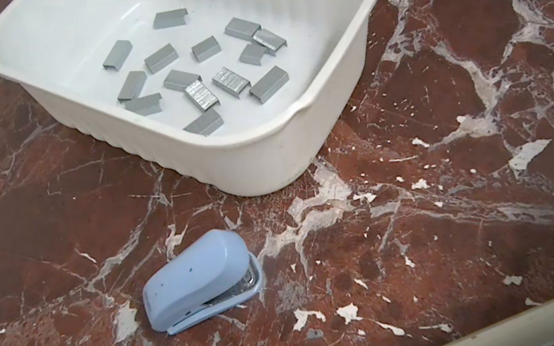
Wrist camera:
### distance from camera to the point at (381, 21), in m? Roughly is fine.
0.34 meters

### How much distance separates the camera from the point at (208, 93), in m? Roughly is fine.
0.32 meters

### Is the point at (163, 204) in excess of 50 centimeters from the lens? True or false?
false

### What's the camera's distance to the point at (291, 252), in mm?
251 millimeters

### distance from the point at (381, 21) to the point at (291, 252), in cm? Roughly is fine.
18 centimeters

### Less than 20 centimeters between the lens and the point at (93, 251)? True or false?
false

